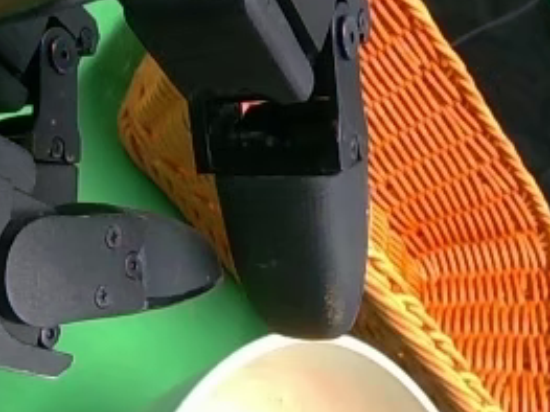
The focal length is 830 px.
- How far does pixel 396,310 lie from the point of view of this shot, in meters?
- 0.319 m.
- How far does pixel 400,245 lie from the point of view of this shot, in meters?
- 0.497 m.
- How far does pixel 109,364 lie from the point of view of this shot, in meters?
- 0.309 m.
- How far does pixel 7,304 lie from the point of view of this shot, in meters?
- 0.096 m.
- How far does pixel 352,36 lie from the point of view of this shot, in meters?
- 0.133 m.
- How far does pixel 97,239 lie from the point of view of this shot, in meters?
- 0.112 m.
